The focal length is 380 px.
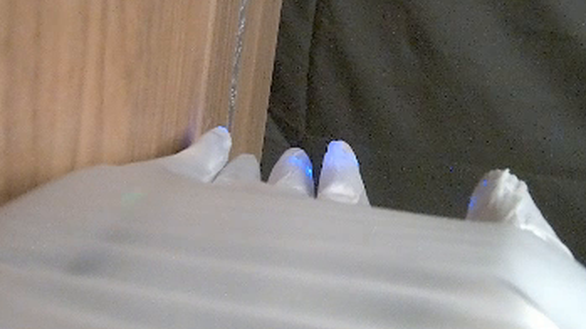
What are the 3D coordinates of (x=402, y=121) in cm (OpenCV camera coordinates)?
(16.4, -6.0, 54.6)

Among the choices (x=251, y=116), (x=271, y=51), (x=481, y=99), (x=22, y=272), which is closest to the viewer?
(x=22, y=272)

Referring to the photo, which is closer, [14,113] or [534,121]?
[14,113]

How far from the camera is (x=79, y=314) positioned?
0.201ft

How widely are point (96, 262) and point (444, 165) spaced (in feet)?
1.82

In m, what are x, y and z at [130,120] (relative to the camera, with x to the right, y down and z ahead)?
(-0.057, -0.015, 0.135)

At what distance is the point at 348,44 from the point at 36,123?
48.4cm

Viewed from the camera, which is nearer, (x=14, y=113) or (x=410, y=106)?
(x=14, y=113)

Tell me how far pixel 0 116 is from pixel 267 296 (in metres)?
0.06

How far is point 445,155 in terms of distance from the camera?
0.55 meters

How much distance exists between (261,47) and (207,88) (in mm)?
180

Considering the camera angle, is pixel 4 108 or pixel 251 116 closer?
pixel 4 108

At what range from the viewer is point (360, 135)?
0.55 meters

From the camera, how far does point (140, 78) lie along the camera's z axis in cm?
13.6

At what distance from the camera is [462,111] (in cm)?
54.1

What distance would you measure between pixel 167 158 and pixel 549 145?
60.7cm

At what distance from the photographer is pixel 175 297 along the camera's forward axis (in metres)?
0.07

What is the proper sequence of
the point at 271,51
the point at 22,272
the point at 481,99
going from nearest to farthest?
the point at 22,272
the point at 271,51
the point at 481,99

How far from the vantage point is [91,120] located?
0.11 metres

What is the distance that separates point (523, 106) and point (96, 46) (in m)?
0.60

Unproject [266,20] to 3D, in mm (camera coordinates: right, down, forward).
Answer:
(-28, -145, 398)

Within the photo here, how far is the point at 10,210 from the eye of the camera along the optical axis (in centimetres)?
7.6

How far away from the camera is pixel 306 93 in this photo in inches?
21.36
